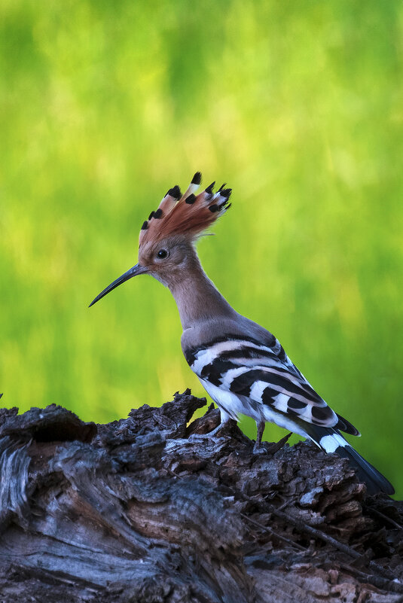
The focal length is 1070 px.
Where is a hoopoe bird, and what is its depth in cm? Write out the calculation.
Pixel: (234, 335)
Endpoints: (151, 213), (370, 491)
Span in pixels = √((370 − 151)² + (491 − 213)²) = 354 px
Physical span ≈ 27.5 cm
Depth = focal length × physical span / span in pixels = 1070 × 27.5 / 354 = 83.1 cm
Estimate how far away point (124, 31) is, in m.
1.015
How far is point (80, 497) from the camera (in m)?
0.656
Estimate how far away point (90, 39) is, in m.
1.025
